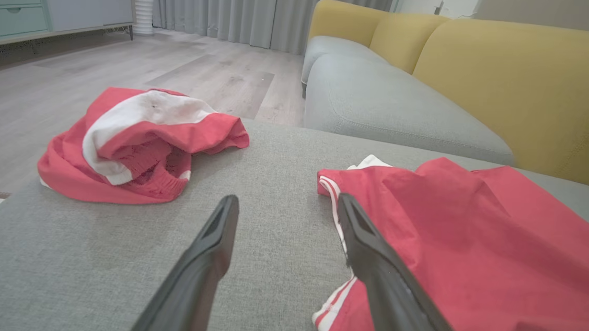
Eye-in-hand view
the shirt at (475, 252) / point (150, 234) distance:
303 mm
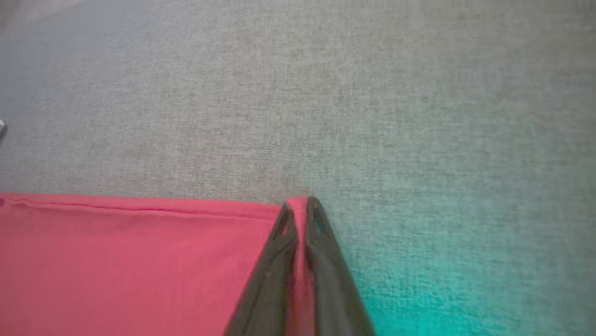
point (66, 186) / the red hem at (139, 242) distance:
69 mm
